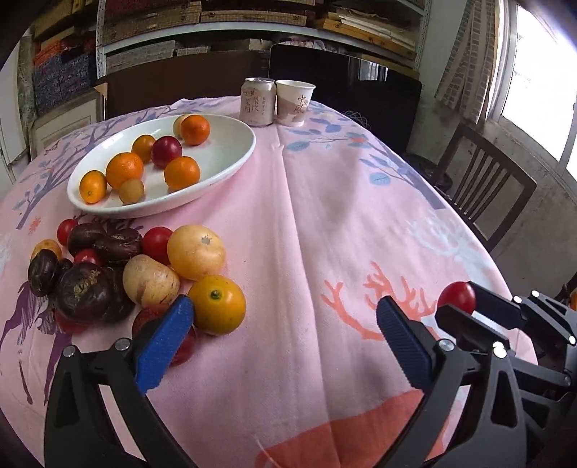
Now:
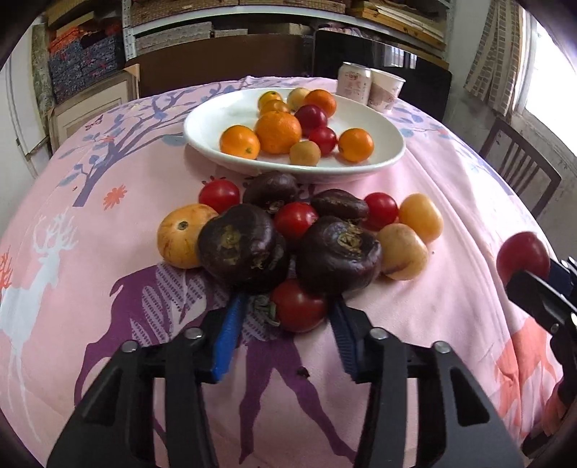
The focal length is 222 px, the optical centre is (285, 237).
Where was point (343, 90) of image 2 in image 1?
[243, 108]
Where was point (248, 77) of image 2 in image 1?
[180, 101]
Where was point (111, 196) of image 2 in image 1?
[33, 224]
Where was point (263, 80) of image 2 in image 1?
[190, 104]
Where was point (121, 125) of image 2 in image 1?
[64, 154]
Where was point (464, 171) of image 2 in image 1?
[354, 184]
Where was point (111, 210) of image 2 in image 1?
[30, 235]
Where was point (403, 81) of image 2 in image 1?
[312, 89]
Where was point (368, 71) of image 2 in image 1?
[270, 84]
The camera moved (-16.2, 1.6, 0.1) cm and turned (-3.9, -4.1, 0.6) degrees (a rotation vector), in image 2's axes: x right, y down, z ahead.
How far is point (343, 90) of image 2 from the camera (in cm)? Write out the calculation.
In image 1: (243, 108)
Lens distortion: too large to triangulate
Depth by eye ≈ 34.0 cm
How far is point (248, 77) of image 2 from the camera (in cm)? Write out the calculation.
In image 1: (180, 101)
Lens distortion: too large to triangulate
Depth by eye ≈ 45.3 cm
